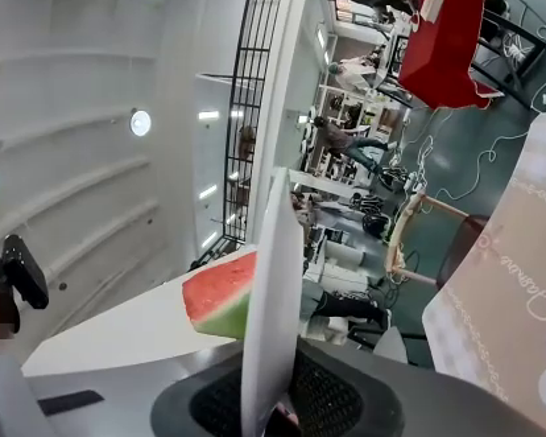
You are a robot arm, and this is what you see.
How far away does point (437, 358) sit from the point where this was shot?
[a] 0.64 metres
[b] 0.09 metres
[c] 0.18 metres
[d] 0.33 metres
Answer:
d
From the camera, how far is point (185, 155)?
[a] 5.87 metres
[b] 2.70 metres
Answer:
a
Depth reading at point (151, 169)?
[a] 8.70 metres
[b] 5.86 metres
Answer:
b
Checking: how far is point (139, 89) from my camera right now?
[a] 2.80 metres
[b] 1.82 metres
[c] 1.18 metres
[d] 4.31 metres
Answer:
d
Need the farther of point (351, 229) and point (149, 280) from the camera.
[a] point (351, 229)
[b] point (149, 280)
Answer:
b
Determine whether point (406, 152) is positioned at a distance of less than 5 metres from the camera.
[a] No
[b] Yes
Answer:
b
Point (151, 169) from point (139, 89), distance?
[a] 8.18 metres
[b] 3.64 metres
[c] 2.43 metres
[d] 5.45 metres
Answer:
c
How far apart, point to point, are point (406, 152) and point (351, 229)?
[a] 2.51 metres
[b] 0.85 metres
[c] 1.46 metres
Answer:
c
